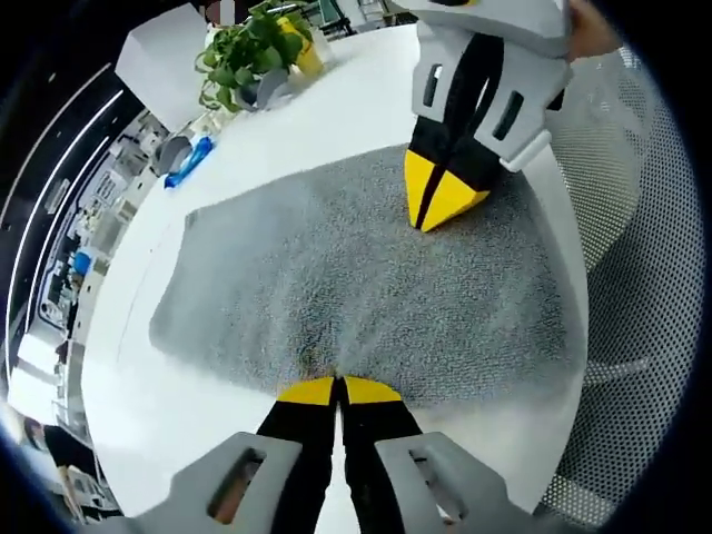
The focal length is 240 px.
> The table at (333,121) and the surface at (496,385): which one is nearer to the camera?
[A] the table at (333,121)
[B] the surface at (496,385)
[B] the surface at (496,385)
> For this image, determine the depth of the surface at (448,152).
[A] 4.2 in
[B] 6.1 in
[A] 4.2 in
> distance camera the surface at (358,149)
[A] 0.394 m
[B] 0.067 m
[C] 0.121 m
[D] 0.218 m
[D] 0.218 m
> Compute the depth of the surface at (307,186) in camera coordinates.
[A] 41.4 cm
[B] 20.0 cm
[B] 20.0 cm
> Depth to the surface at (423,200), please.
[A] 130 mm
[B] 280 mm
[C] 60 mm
[A] 130 mm
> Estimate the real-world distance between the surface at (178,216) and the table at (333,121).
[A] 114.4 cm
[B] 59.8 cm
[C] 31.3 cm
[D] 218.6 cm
[C] 31.3 cm
